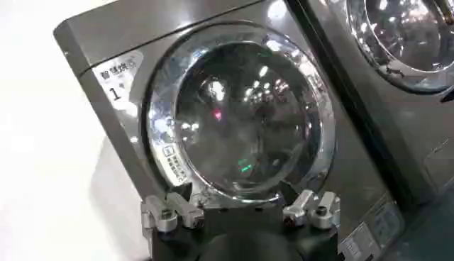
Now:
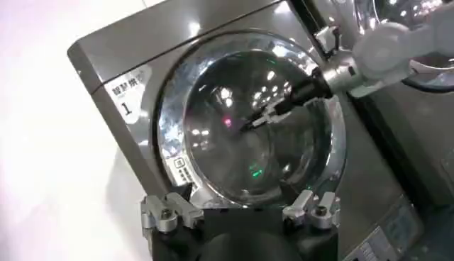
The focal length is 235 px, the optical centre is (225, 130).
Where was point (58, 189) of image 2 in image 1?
[37, 180]
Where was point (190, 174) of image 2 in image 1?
[179, 163]
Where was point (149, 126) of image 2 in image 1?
[138, 114]
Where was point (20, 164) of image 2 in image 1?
out of view
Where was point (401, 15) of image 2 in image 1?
[390, 20]
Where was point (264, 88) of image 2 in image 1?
[256, 83]
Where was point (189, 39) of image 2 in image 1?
[184, 26]
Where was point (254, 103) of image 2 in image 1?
[245, 98]
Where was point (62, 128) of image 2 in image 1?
[44, 117]
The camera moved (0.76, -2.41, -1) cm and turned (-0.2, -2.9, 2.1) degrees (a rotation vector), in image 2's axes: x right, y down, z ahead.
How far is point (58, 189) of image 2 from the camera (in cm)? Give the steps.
Same point in image 1: (37, 180)
Lens distortion: small
Without the rotation = (37, 180) rotated by (0.2, 2.9, -2.1) degrees = (58, 184)
Disparity in y = 184 − 189 = -5 px, too small to triangulate
Depth ≈ 110.9 cm
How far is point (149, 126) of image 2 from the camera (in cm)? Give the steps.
Same point in image 1: (138, 114)
Lens distortion: small
Without the rotation = (138, 114) rotated by (0.2, 2.9, -2.1) degrees = (151, 116)
Disparity in y = 116 − 126 = -10 px
Pixels from centre = 116 − 130 = -14 px
Depth = (focal length × move down − pixels from centre × move ahead) / disparity = (235 × (-2.41) − (-14) × (-1)) / (-10) = (-566.35 − 14) / (-10) = -580.35 / (-10) = 58.0 cm
